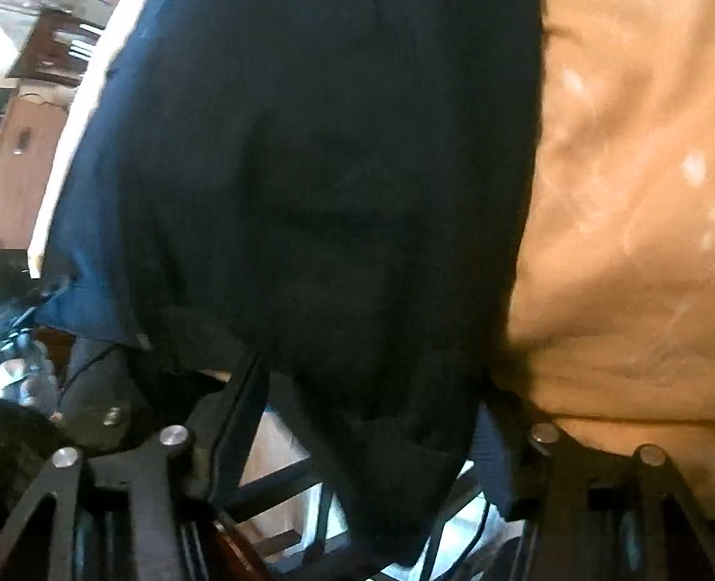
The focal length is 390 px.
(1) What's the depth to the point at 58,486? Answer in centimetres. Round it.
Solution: Roughly 6 centimetres from the viewpoint.
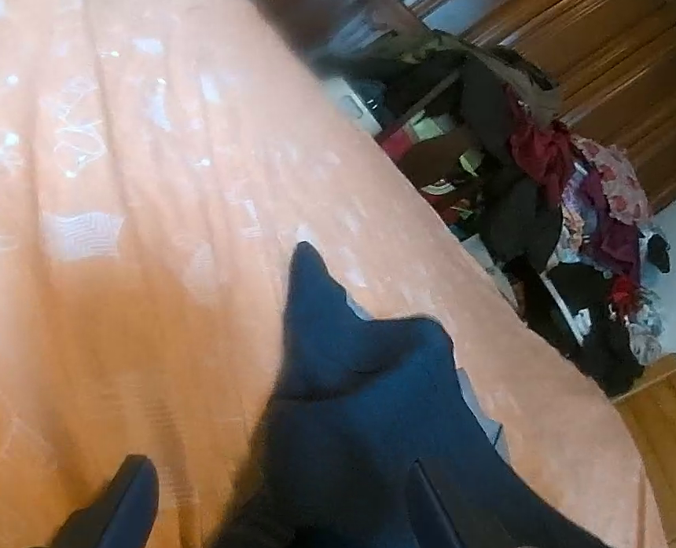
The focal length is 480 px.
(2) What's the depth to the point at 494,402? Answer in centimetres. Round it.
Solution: Roughly 64 centimetres from the viewpoint.
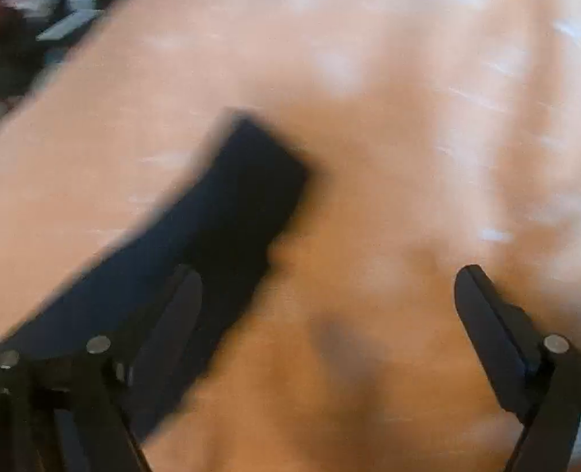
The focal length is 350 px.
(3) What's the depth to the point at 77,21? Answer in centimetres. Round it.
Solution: Roughly 97 centimetres from the viewpoint.
